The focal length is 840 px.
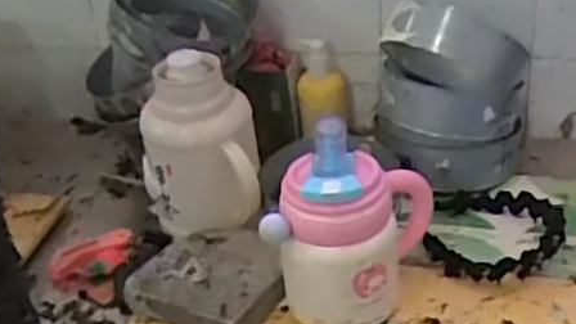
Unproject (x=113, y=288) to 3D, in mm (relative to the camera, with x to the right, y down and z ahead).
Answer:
(-188, 138, 923)

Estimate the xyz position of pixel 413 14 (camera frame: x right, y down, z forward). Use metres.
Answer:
(0.147, -0.171, 0.983)

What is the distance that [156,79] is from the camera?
0.913 m

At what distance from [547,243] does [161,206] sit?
0.429m

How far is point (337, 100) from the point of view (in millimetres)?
1094

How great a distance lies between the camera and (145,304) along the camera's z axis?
33.96 inches

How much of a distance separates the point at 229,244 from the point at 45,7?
1.368 feet

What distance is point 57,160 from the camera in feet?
3.872

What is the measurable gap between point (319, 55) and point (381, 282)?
351mm

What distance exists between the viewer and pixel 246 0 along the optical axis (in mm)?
1020

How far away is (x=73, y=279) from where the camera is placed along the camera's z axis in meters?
0.960

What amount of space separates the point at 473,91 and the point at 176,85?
12.81 inches

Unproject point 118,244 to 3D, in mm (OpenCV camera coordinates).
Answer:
(-192, 95, 970)

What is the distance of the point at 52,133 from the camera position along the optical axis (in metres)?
1.225

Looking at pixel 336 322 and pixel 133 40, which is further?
pixel 133 40

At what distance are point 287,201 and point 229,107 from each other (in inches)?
7.97

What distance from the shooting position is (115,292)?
0.921 meters

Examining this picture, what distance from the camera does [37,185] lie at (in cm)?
114.3

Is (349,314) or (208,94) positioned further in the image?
(208,94)

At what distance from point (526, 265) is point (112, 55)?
52.5 cm
